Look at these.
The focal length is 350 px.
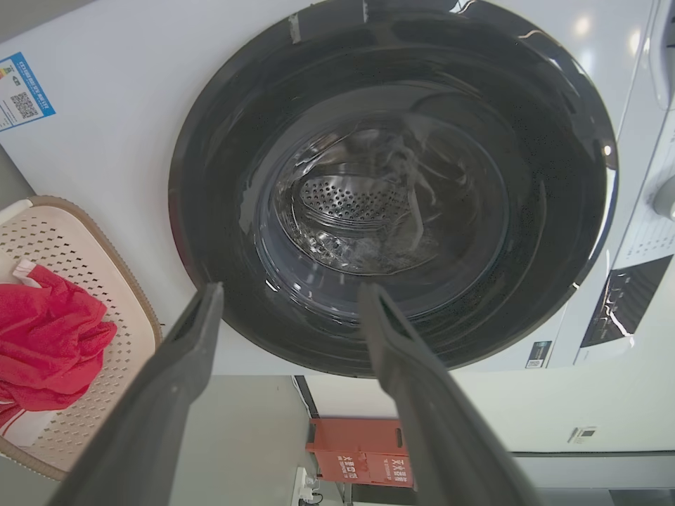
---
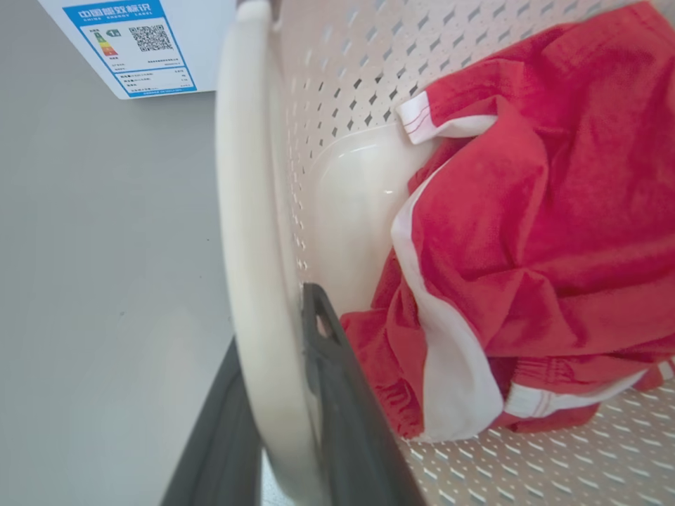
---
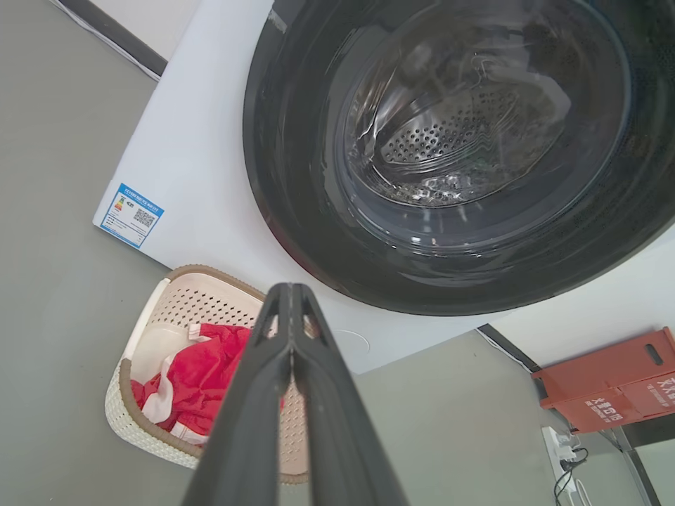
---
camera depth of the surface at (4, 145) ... 47.7 cm
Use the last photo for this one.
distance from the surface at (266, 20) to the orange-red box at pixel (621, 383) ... 160.3 cm
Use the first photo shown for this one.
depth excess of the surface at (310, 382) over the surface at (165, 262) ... 98.6 cm
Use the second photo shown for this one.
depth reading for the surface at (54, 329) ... 21.4 cm
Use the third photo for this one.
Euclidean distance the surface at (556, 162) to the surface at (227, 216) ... 41.9 cm
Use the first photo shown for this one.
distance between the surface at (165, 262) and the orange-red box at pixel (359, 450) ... 135.0 cm
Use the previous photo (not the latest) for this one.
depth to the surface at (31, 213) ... 21.4 cm
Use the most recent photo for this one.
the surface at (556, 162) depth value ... 43.0 cm
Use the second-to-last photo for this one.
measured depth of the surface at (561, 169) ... 18.3 cm
